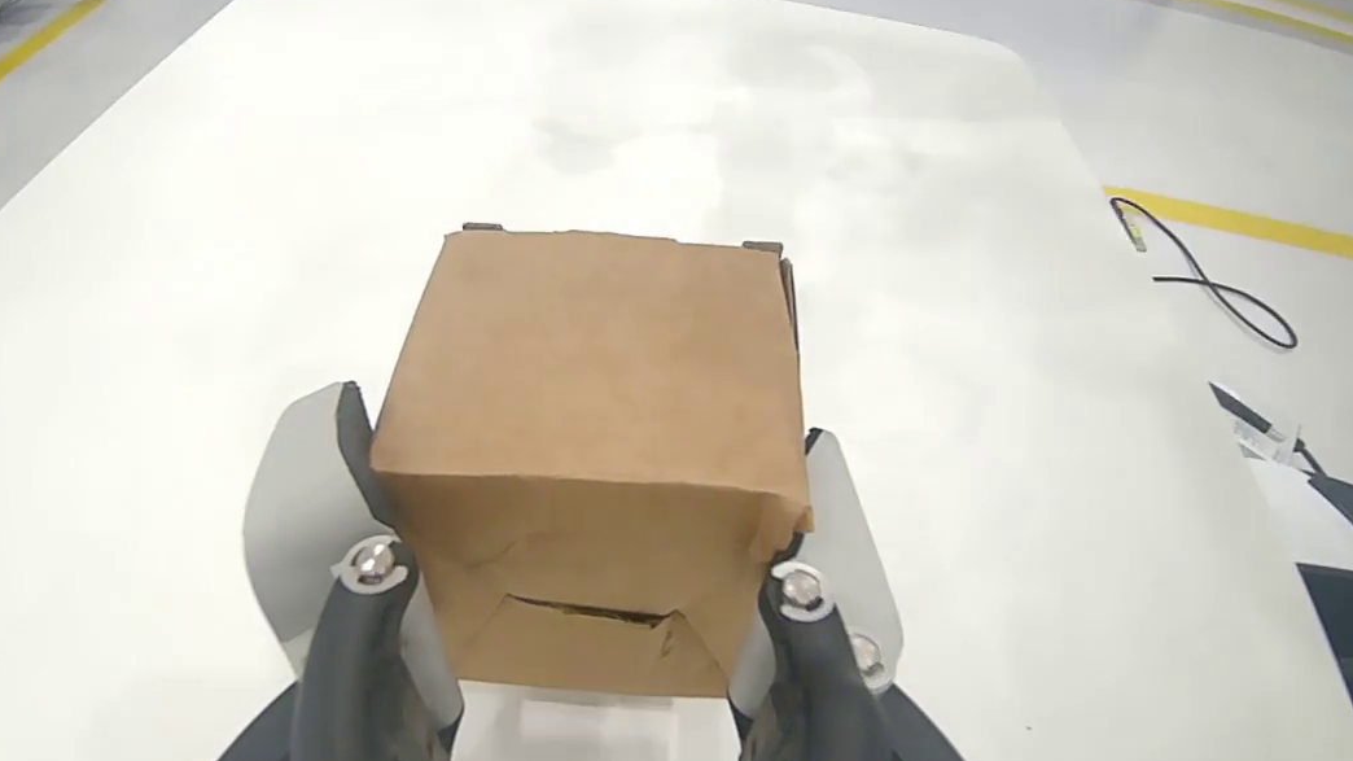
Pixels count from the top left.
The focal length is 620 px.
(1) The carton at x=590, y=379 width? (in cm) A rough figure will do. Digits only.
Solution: 7
